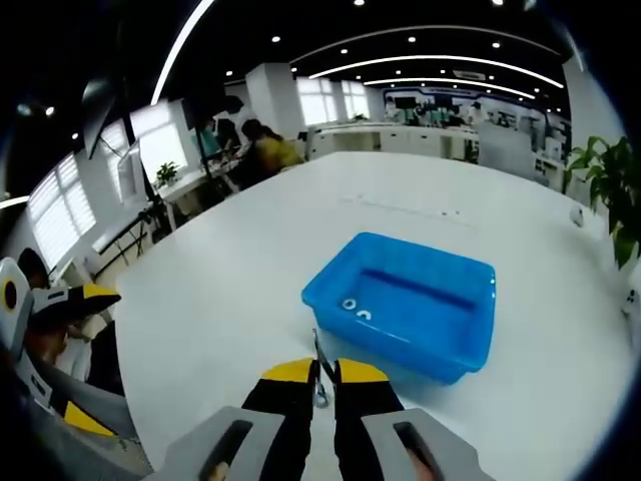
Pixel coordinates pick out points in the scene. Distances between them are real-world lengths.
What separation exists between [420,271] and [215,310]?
0.27m

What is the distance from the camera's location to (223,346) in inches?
8.40

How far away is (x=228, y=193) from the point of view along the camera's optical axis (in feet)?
7.13

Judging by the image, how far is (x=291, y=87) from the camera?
10.094 ft

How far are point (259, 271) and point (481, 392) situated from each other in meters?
0.33

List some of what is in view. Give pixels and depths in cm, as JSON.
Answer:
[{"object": "container", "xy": [456, 332], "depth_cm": 17.7}]

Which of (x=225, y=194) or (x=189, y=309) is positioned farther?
(x=225, y=194)

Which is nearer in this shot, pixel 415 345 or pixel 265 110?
pixel 415 345

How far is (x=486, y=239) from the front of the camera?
28.4 centimetres

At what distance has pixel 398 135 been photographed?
2132mm

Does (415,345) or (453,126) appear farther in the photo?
(453,126)

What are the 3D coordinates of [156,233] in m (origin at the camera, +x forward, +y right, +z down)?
(1.641, -1.681, -0.213)

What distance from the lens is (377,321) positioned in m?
0.21

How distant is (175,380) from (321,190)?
539 mm

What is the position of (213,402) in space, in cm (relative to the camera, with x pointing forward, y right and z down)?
(15.5, -11.1, 15.0)

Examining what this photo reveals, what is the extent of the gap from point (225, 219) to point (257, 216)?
11.1 cm

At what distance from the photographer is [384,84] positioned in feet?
14.29

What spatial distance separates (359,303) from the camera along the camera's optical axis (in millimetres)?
237
